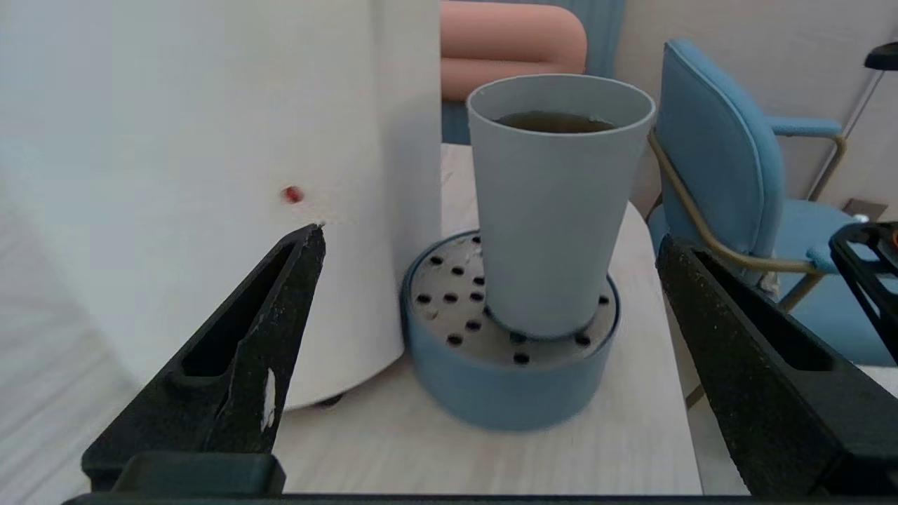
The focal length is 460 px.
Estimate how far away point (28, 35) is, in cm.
15.7
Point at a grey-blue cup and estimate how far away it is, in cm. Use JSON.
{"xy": [553, 177], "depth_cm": 18.9}
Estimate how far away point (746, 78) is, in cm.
107.9
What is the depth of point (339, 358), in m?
0.256
